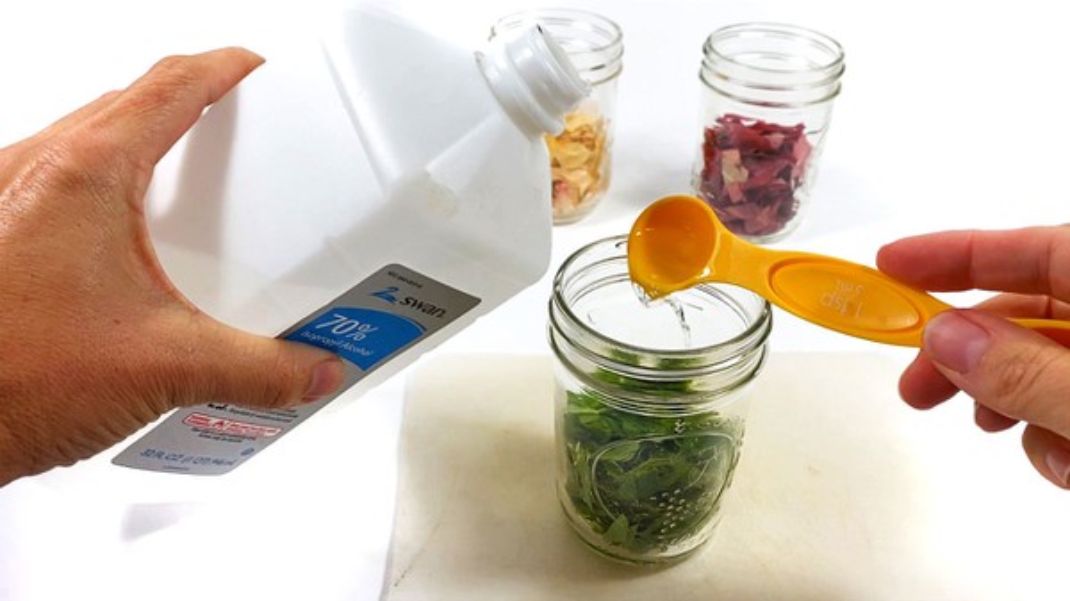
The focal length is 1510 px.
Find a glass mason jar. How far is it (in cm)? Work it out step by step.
Position in the image: (650, 405)
Opposite edges: (625, 238), (650, 562)
Span in pixels = sqrt((650 - 625)^2 + (562 - 238)^2) = 325 px
True span ≈ 10.9 cm
Distance from the camera = focal length * true span / span in pixels = 1510 * 10.9 / 325 = 50.6 cm
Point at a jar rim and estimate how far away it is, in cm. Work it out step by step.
Position in the image: (673, 355)
Opposite edges: (553, 288), (758, 346)
Span in pixels = sqrt((758 - 553)^2 + (346 - 288)^2) = 213 px
True span ≈ 6.9 cm
Distance from the camera = focal length * true span / span in pixels = 1510 * 6.9 / 213 = 48.9 cm
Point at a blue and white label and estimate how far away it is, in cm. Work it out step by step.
Position in the image: (330, 329)
Opposite edges: (120, 464), (448, 286)
Span in pixels = sqrt((448 - 120)^2 + (464 - 286)^2) = 373 px
True span ≈ 11.7 cm
Distance from the camera = focal length * true span / span in pixels = 1510 * 11.7 / 373 = 47.4 cm
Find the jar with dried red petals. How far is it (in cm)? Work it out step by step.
Position in the image: (764, 123)
Opposite edges: (748, 238), (778, 24)
Span in pixels = sqrt((778 - 748)^2 + (238 - 24)^2) = 216 px
True span ≈ 9.8 cm
Distance from the camera = focal length * true span / span in pixels = 1510 * 9.8 / 216 = 68.5 cm
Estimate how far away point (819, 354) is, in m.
0.620
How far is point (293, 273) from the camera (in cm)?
44.8
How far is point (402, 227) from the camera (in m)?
0.435
